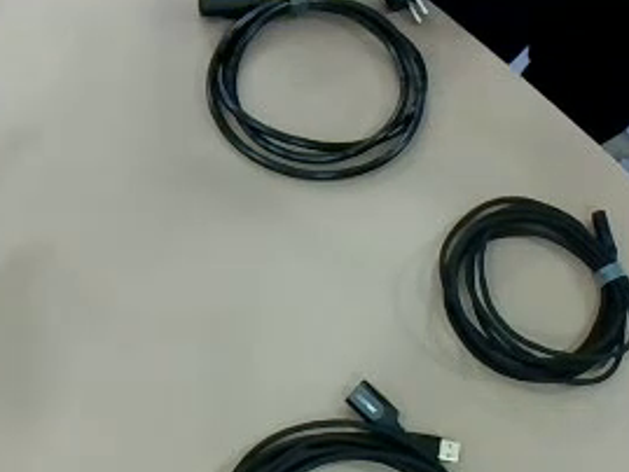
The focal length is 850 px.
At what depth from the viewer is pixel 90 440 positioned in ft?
1.558

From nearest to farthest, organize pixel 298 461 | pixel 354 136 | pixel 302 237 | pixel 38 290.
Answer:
pixel 298 461, pixel 38 290, pixel 302 237, pixel 354 136

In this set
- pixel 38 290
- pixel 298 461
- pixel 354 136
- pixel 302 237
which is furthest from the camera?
pixel 354 136

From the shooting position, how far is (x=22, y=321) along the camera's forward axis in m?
0.503

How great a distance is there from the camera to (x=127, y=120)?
57.5 centimetres

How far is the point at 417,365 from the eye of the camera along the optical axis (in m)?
0.520

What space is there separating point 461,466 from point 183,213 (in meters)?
0.240

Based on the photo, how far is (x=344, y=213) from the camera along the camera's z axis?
22.13 inches

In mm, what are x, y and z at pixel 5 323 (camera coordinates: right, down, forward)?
(-193, 51, 501)

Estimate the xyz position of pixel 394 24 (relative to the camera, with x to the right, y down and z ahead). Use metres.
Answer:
(0.059, -0.161, 0.624)

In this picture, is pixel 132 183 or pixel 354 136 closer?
pixel 132 183

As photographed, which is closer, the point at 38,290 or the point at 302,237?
the point at 38,290

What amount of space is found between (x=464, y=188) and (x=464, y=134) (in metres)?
0.045

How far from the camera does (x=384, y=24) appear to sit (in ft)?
2.045

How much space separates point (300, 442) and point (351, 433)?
0.031 m

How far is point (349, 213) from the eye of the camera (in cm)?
56.2

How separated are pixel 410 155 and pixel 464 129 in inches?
1.93

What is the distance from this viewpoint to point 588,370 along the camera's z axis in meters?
0.526

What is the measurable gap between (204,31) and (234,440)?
0.306 m

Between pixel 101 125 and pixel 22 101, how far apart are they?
0.063 m

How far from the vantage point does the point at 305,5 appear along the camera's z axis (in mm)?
618

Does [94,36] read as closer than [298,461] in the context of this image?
No

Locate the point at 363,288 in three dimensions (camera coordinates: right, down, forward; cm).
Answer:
(3.1, 3.3, 53.9)
